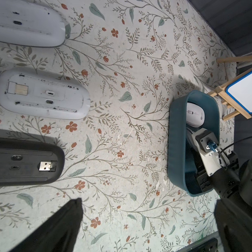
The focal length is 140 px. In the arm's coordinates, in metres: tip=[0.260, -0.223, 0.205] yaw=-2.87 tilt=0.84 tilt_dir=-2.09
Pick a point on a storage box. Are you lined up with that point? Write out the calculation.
Storage box: at (176, 148)
Spot straight below the gripper: (78, 165)
Error right in the image: about 0.206 m
Error up in the image: about 0.020 m
Image right, in the arm's axes = (cos(yaw), sin(yaw)) = (cos(-2.87), sin(-2.87)) = (-0.963, -0.268)
Image up, in the arm's axes = (-sin(yaw), cos(yaw)) = (0.268, -0.963)
Move = error right * image right + error up * image up = 0.206 * (-0.963, -0.268) + 0.020 * (0.268, -0.963) = (-0.193, -0.074) m
Target = tip + move = (0.260, -0.223) + (-0.193, -0.074) = (0.067, -0.297) m
Distance to move = sqrt((-0.193)^2 + (-0.074)^2) = 0.207 m
Lined up (within 0.02 m)? 0.207 >= 0.02, so no
